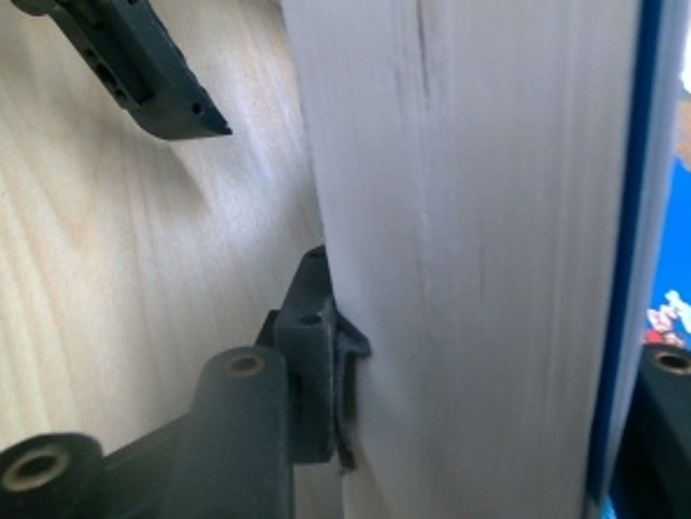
(1) Give the pixel coordinates of the white page block. If something is missing from the image, reply "skip".
Solution: x=475, y=231
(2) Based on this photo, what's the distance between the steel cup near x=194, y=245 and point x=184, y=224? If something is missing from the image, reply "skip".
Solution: skip
(3) Is point x=261, y=54 more than 41 centimeters from where the picture was taken?
Solution: No
